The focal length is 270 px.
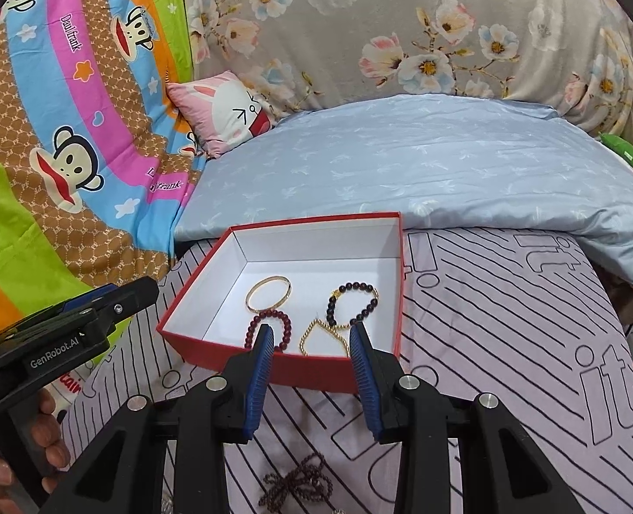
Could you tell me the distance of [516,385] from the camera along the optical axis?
0.164m

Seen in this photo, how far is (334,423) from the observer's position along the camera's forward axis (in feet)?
0.625

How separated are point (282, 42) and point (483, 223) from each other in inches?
38.91

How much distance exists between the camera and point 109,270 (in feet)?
1.332

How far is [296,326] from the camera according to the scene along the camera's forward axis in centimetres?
28.1

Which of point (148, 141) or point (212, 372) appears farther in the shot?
point (148, 141)

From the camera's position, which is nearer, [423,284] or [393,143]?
[423,284]

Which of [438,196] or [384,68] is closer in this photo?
[438,196]

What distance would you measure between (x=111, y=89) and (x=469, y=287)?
0.894 meters

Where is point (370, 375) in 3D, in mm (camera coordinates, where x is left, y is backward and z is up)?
(-18, -83, -39)

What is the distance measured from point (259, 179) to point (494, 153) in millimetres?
507

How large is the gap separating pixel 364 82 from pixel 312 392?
106.7 cm

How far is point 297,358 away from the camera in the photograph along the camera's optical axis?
17.9cm

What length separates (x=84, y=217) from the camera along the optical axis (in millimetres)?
381

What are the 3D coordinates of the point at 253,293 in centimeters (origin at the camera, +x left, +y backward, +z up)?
(8.0, -33.8, -4.6)

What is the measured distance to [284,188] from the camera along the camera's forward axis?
0.483 meters

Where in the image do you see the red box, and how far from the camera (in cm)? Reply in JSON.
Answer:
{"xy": [283, 367], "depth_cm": 19.7}

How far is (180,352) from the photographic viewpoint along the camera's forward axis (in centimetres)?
25.1
